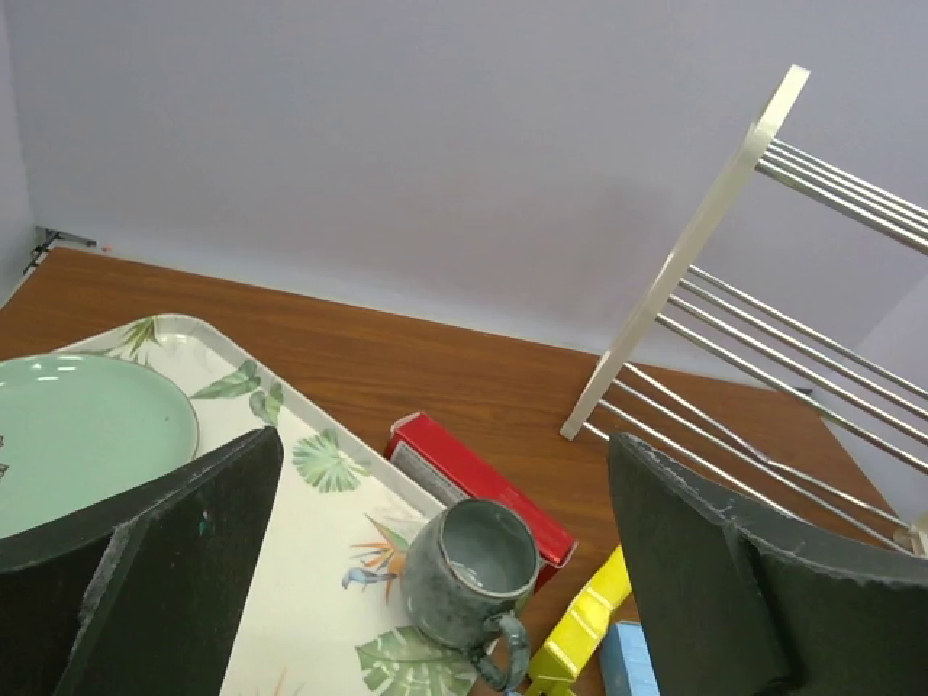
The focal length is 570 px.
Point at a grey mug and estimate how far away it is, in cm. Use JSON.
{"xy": [495, 558], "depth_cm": 45.6}
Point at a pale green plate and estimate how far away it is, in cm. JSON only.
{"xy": [94, 427], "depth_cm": 45.3}
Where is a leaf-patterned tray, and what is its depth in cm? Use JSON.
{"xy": [324, 630], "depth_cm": 40.5}
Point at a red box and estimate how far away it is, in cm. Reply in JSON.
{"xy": [424, 450], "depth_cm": 51.5}
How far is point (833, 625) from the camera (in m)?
0.058
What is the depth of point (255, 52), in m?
0.560
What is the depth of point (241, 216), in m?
0.666
